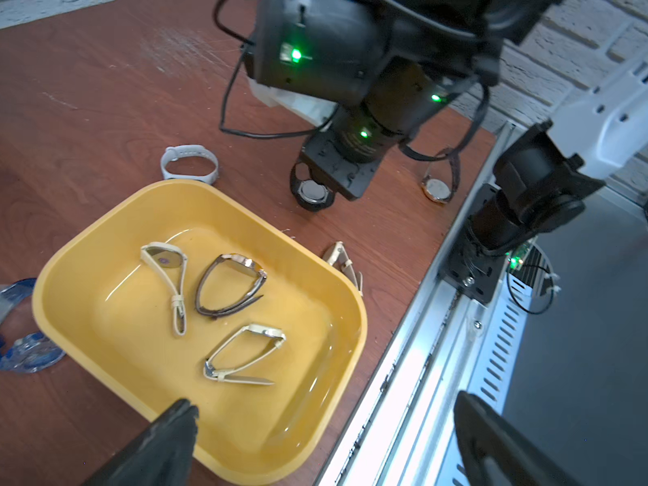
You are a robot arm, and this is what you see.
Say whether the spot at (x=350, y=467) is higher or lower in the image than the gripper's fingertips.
Lower
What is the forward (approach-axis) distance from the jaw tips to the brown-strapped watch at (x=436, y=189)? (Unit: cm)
34.1 cm
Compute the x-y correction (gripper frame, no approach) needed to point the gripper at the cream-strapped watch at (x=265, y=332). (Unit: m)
Left: 0.060 m / down: 0.093 m
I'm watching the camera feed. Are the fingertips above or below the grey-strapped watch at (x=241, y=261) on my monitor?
Below
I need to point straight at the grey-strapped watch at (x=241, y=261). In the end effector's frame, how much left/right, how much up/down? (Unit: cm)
Left: 9.0 cm / down: 4.9 cm
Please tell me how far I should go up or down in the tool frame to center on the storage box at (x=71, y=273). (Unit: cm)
Down: 2.8 cm
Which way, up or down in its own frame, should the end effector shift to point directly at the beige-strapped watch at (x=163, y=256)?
Down
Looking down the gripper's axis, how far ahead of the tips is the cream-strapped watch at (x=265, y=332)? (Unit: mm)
132 mm
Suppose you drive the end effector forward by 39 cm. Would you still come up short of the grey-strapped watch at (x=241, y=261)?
No
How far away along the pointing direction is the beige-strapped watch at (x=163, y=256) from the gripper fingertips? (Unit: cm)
18.4 cm
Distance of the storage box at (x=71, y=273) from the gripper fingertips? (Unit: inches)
9.6 in
